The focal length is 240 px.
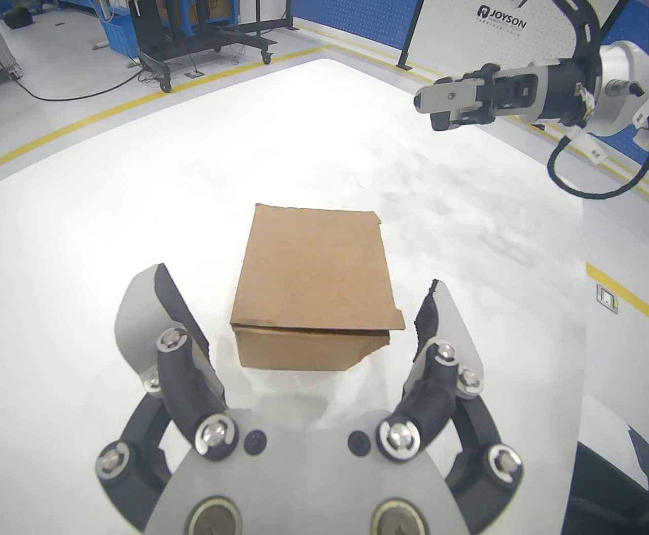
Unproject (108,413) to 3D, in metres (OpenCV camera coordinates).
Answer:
(-0.131, 0.093, 0.149)

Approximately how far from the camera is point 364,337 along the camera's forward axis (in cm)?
11.8

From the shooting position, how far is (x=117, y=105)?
142.2 centimetres

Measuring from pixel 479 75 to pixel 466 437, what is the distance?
272 millimetres

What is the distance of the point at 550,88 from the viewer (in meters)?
0.186

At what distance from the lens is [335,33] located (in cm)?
249.4

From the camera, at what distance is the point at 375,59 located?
2.400m

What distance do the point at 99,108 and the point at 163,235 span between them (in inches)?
75.15

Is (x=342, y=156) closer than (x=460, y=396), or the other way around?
(x=460, y=396)

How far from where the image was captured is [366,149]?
0.353 meters

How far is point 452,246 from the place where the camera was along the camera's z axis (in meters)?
0.274

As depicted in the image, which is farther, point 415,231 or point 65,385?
point 415,231

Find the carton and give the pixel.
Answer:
[312, 263]

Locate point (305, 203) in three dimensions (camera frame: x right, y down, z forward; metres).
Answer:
(-0.005, -0.077, 0.275)

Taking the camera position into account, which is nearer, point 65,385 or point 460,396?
point 460,396

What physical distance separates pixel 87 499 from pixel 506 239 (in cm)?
44.9

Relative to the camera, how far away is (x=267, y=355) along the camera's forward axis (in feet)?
0.478

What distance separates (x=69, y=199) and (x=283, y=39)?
3183 mm
